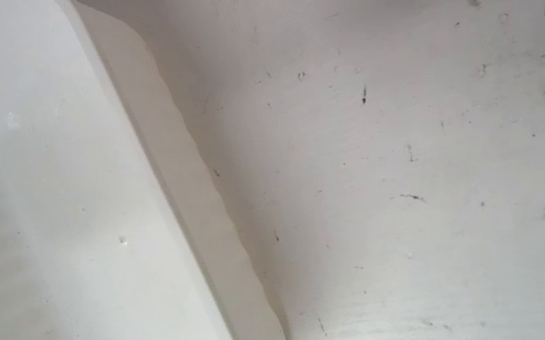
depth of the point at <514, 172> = 190mm
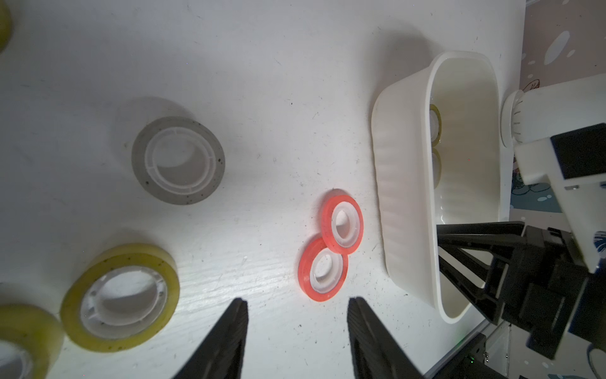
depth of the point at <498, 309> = 158mm
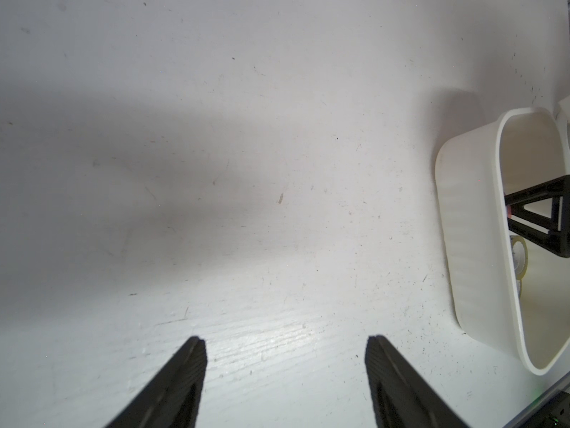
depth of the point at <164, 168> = 151mm
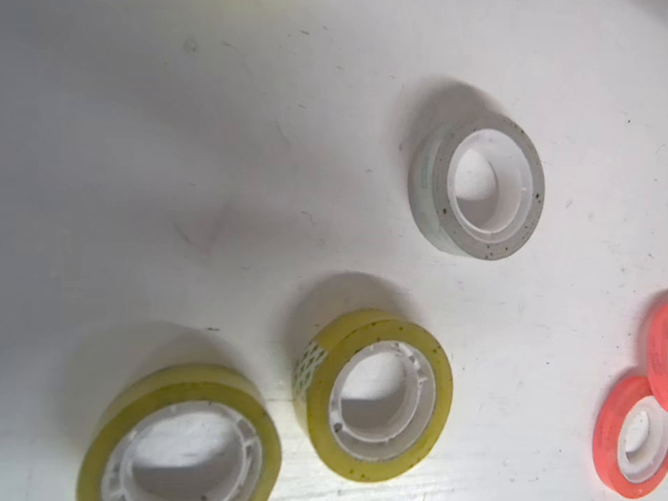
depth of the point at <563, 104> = 178mm
